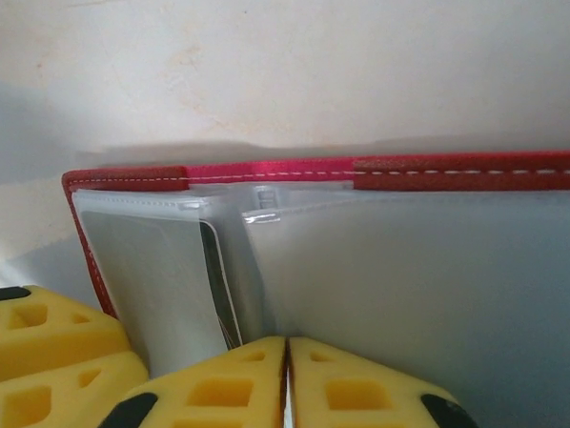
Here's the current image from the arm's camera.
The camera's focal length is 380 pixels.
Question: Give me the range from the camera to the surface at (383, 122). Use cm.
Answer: Maybe 6.6 cm.

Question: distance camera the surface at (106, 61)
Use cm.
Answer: I'd say 10.3 cm.

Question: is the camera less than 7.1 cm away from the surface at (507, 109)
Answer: yes

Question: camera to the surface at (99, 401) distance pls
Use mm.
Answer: It's 94 mm away.

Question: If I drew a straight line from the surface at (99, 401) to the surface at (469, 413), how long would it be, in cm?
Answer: Just about 8.7 cm.

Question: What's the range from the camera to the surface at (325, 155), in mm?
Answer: Its depth is about 74 mm.

